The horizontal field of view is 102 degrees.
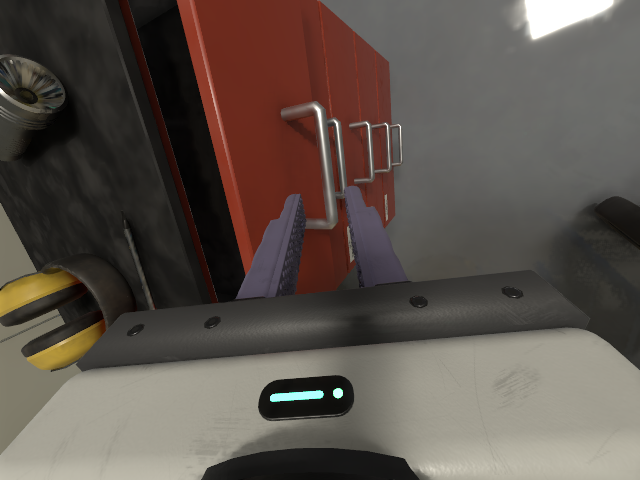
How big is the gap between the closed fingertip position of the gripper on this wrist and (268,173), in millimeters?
67

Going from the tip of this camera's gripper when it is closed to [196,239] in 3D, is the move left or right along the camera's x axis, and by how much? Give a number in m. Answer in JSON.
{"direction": "left", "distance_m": 0.121}

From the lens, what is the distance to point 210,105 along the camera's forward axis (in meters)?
0.187

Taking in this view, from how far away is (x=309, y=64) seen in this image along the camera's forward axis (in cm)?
38.6

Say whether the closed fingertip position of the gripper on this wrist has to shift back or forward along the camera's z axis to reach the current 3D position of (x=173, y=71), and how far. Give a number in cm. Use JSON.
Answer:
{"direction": "forward", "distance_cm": 15.2}

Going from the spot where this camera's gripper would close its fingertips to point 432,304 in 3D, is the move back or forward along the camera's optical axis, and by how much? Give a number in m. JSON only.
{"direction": "back", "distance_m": 0.137}

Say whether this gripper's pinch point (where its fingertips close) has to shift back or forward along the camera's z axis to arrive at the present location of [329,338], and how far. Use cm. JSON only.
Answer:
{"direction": "back", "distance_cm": 14.2}

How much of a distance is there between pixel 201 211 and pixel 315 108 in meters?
0.286

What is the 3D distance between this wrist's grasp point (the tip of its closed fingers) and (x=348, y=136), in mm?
371

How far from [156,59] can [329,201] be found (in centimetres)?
33.5

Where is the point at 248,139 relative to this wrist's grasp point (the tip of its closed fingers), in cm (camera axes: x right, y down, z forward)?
(-6.2, -5.4, 0.7)

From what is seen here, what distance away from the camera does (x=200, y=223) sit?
445 millimetres

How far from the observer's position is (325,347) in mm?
65

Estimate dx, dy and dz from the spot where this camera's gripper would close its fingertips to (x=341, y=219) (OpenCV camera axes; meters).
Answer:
(0.038, -0.012, 0.305)

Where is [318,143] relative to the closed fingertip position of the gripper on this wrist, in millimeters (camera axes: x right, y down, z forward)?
(-5, -62, 37)

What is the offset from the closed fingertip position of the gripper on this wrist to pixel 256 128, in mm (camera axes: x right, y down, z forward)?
(-57, -66, 15)

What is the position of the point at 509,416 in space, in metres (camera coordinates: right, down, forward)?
(0.032, 0.030, 0.044)

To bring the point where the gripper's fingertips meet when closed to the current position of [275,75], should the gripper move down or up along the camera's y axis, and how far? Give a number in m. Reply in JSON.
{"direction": "up", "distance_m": 0.123}

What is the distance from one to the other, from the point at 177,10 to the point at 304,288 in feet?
1.224

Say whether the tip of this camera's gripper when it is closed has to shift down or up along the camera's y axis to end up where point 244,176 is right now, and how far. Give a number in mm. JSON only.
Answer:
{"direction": "up", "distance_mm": 23}
